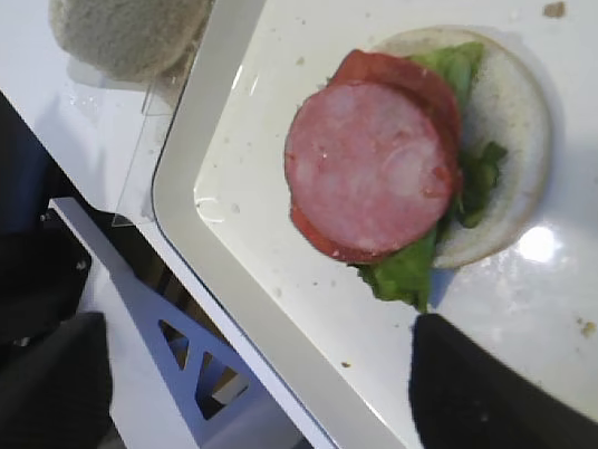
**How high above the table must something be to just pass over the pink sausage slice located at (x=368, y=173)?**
4.2 centimetres

